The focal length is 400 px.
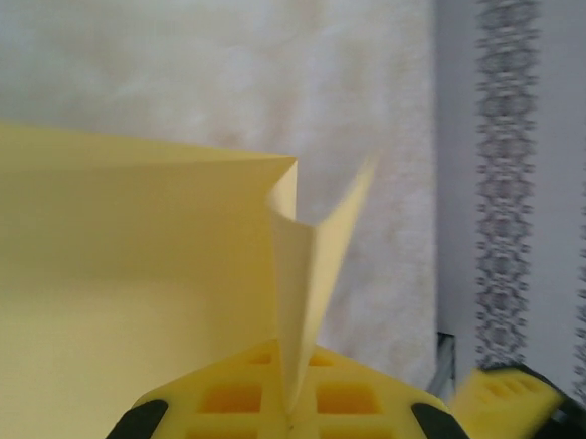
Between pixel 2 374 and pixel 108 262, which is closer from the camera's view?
pixel 2 374

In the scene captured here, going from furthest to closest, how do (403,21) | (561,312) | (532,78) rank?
1. (561,312)
2. (532,78)
3. (403,21)

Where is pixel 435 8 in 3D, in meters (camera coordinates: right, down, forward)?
(0.205, -0.303, 0.564)

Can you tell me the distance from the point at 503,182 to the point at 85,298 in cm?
57.8

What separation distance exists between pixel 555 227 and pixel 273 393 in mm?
607

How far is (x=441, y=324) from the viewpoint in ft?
2.201

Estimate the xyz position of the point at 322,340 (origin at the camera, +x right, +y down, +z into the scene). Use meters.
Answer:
(0.022, 0.090, 0.295)

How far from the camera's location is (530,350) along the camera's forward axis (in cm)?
60.6

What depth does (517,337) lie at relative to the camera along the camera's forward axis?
0.611 metres

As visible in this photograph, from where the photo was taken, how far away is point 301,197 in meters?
0.261

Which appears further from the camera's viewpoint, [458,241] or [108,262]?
[458,241]

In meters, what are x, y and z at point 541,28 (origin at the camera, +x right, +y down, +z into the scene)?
(0.319, -0.245, 0.505)

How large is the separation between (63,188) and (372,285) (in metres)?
0.290

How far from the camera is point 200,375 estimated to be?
0.238ft

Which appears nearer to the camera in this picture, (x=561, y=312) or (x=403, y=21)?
(x=403, y=21)

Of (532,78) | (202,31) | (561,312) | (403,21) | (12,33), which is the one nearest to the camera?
(12,33)

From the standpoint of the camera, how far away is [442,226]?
629 mm

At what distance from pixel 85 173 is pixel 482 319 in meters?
0.648

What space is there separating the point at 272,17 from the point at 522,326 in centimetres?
59.6

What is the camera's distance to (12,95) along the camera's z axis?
121mm

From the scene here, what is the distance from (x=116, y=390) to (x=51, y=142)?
96 mm

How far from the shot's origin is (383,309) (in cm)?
39.5

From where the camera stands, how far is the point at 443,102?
1.924 feet
